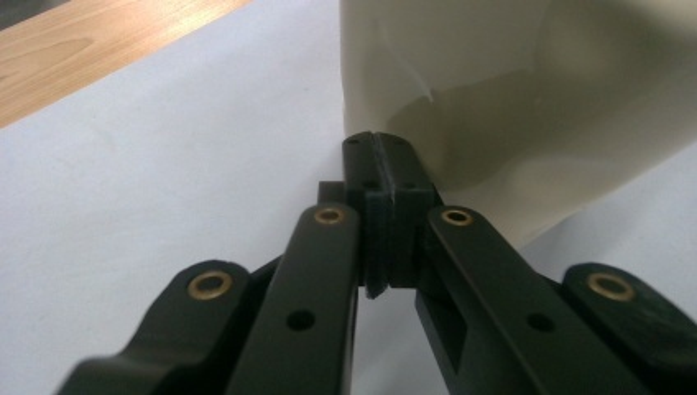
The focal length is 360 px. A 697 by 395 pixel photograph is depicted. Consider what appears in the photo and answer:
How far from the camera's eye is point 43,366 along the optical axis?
120 mm

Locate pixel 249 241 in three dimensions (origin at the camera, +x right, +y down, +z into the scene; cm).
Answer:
(-3.8, 1.7, 13.7)

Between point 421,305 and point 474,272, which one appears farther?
point 421,305

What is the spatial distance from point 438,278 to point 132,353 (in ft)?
0.20

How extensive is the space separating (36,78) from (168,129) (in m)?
0.11

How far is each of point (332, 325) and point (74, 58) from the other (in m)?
0.24

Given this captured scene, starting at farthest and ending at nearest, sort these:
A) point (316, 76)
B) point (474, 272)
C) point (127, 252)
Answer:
point (316, 76)
point (127, 252)
point (474, 272)

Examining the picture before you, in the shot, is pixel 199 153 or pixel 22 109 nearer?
pixel 199 153

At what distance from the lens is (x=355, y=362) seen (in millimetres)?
119

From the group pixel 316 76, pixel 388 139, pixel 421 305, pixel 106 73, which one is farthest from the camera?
pixel 106 73

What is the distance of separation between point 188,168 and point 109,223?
3.7 centimetres

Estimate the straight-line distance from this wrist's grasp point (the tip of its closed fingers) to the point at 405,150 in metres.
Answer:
0.02

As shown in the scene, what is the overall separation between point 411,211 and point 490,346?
0.128 feet

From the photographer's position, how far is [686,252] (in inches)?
5.28

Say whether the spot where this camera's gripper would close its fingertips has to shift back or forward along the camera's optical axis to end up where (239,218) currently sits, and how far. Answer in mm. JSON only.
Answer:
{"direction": "forward", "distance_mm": 34}

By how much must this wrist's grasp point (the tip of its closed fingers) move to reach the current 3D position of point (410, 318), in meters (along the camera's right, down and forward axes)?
(0.017, 0.047, 0.017)

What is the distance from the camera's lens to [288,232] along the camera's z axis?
13.9 centimetres

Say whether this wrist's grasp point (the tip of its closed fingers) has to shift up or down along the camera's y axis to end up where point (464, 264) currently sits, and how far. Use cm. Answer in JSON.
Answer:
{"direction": "down", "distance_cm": 1.7}

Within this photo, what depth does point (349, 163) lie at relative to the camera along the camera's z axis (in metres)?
0.10

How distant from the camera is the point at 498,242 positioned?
7.3 centimetres

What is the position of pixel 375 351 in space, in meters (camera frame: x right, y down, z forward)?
(0.009, 0.052, 0.121)

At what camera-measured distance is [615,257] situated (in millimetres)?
133

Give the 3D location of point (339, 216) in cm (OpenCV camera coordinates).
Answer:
(-0.2, 0.4, 8.2)

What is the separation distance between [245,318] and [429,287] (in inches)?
1.76

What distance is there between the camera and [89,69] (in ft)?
0.65

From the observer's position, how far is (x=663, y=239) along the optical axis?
0.447ft

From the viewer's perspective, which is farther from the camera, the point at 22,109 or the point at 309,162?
the point at 22,109
